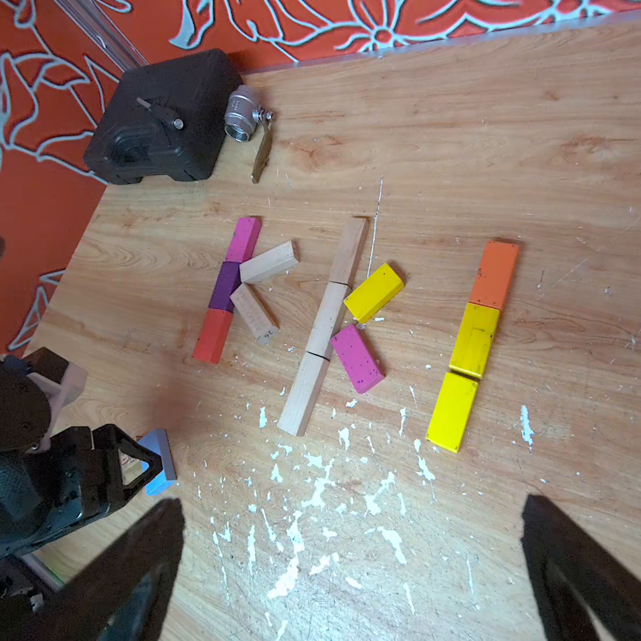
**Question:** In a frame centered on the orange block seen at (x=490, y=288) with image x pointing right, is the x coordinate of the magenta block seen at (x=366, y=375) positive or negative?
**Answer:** Negative

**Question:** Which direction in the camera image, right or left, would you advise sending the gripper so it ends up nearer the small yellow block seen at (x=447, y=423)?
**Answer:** Right

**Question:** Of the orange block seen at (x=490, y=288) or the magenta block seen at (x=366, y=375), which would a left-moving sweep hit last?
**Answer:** The magenta block

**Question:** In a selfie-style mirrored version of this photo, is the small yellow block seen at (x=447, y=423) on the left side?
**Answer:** Yes

